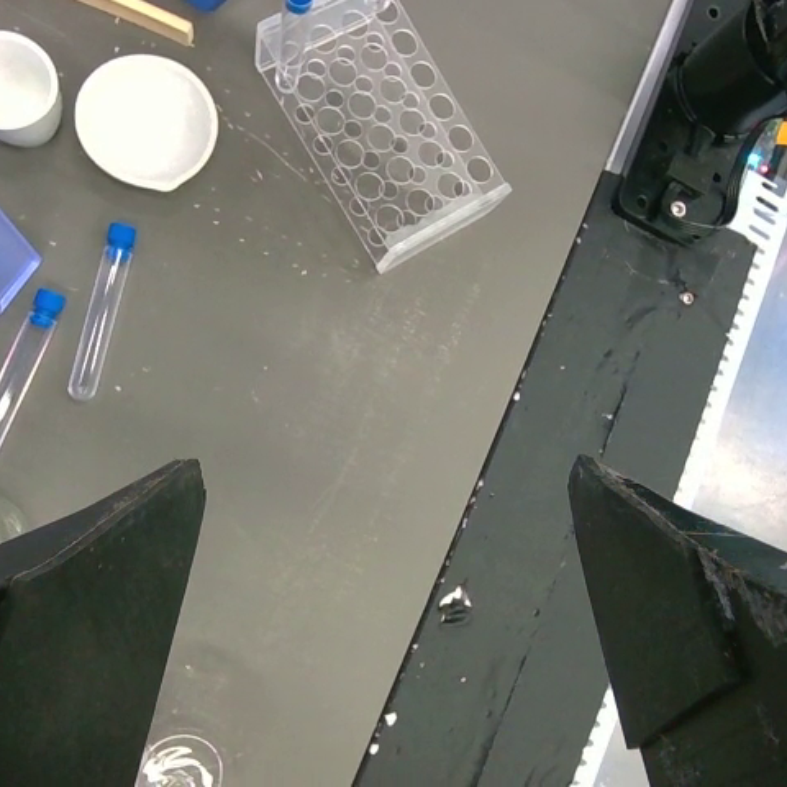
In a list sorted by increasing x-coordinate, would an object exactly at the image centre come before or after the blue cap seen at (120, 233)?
after
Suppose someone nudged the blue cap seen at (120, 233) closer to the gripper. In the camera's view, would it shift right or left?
right
